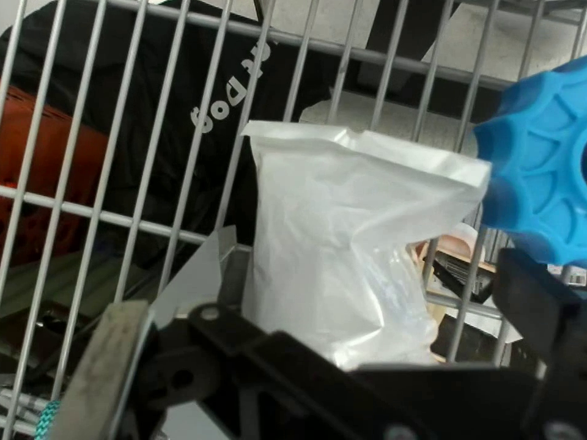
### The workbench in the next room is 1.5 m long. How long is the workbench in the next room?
1.5 m

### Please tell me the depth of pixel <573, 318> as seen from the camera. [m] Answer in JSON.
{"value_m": 0.119}

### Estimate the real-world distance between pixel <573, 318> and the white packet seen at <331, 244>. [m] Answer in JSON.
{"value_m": 0.092}

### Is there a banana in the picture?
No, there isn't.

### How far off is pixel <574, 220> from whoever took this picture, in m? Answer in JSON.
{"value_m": 0.164}

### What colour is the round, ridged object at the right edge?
Blue

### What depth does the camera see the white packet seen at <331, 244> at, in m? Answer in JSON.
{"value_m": 0.188}

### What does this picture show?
A crumpled white plastic packet rests on a metal wire rack near the dark gripper, with a blue ridged object to the right and assorted items beneath the wires.

